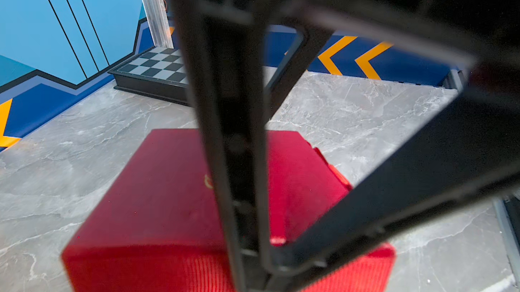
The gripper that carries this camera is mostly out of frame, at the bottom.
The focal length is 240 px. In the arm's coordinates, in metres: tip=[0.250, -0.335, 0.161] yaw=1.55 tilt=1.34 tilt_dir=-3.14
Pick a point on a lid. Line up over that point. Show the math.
Lid: at (166, 194)
Spot straight below the gripper: (228, 288)
Error right in the picture: about -0.016 m
Error up in the picture: about 0.012 m
Picture right, in the arm's axes = (cos(yaw), sin(yaw)) = (cos(1.55), sin(1.55)) = (0.021, 1.000)
Picture up, in the arm's axes = (-sin(yaw), cos(yaw)) = (-1.000, 0.021)
Move = error right * picture right + error up * picture up = -0.016 * (0.021, 1.000) + 0.012 * (-1.000, 0.021) = (-0.012, -0.016) m
Goal = tip + move = (0.250, -0.335) + (-0.012, -0.016) = (0.238, -0.351) m
Distance to move = sqrt((-0.012)^2 + (-0.016)^2) = 0.02000 m
Lined up to begin with (within 0.02 m)? 0.02000 >= 0.02, so no
